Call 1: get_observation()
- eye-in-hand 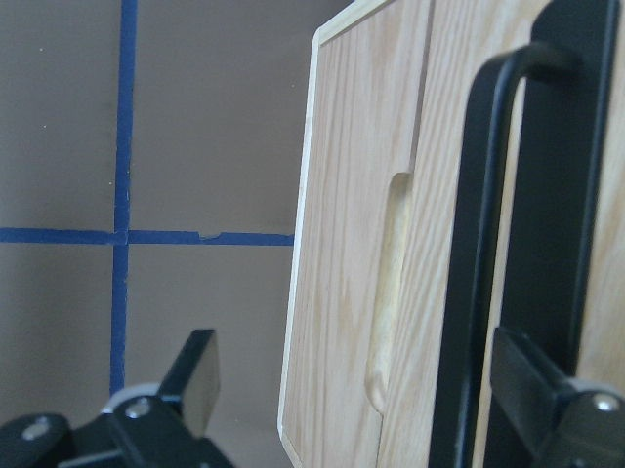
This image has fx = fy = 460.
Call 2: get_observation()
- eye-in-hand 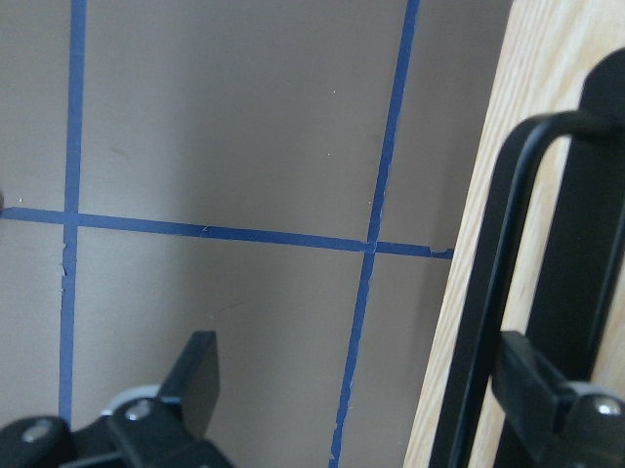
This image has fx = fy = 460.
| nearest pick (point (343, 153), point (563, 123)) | point (563, 123) |
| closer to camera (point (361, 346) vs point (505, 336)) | point (505, 336) |
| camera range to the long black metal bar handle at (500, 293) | 13 centimetres |
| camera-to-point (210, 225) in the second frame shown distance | 36 centimetres |
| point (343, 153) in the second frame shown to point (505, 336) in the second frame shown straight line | 25 centimetres |
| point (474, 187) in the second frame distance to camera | 23 centimetres |
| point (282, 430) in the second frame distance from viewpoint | 41 centimetres |
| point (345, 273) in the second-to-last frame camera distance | 28 centimetres |
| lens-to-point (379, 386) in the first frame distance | 24 centimetres |
